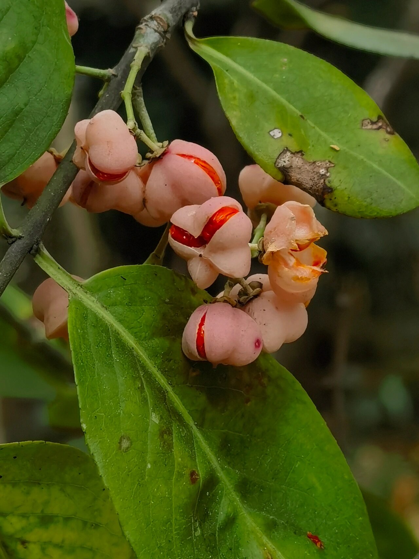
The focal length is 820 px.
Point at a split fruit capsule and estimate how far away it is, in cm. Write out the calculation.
Pixel: (180, 181)
Opposite edges: (135, 217), (214, 155)
Span in the image = √((214 - 135)² + (217 - 155)²) = 100 px
True span ≈ 1.5 cm
Depth = focal length × true span / span in the image = 820 × 1.5 / 100 = 12.3 cm
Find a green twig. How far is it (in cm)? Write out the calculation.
Pixel: (128, 100)
Opposite edges: (137, 47), (154, 152)
Span in the image = √((154 - 137)² + (152 - 47)²) = 106 px
True span ≈ 1.5 cm
Depth = focal length × true span / span in the image = 820 × 1.5 / 106 = 11.6 cm
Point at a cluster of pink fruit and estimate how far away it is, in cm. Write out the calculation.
Pixel: (195, 236)
Opposite edges: (47, 152), (306, 303)
Span in the image = √((306 - 47)² + (303 - 152)²) = 300 px
True span ≈ 4.3 cm
Depth = focal length × true span / span in the image = 820 × 4.3 / 300 = 11.8 cm
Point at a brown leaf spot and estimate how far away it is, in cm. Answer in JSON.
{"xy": [305, 173], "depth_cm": 12.1}
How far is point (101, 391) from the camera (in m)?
0.115
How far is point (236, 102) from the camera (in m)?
0.128
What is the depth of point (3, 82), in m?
0.115
